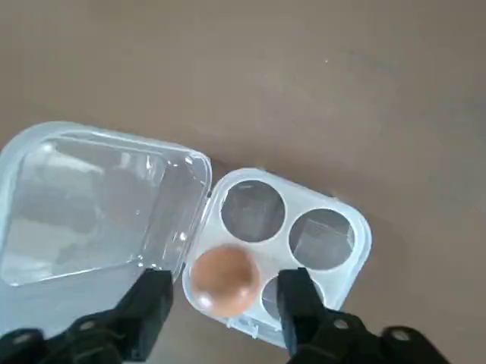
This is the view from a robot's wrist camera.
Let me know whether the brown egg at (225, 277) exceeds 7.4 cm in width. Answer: nope
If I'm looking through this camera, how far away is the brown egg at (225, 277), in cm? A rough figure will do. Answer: about 17 cm
